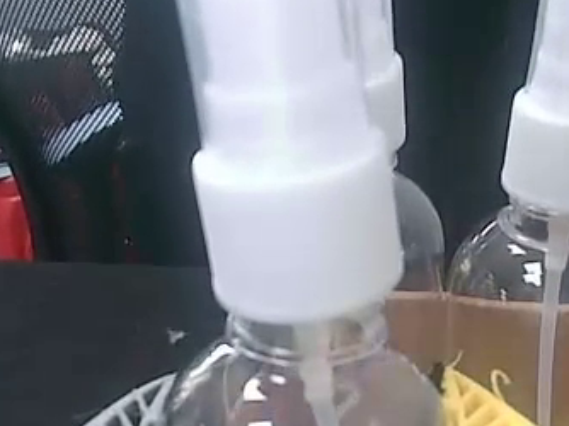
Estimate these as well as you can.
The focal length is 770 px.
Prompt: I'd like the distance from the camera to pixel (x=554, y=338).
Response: I'd estimate 14.1 centimeters.

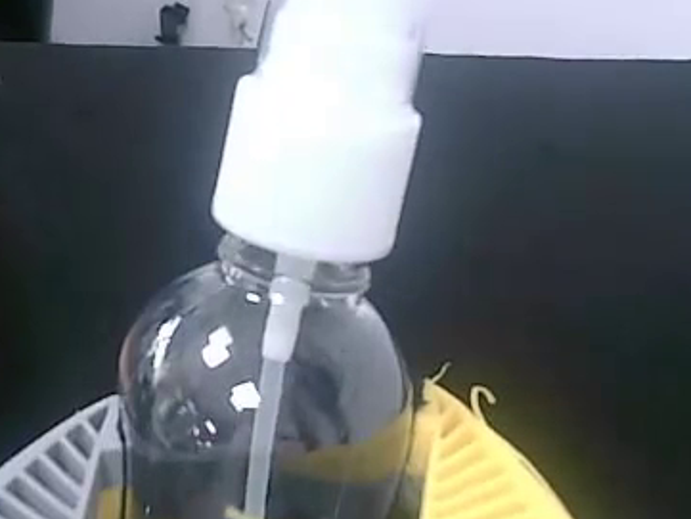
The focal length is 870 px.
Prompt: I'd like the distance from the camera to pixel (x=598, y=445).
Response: I'd estimate 32.7 centimeters.

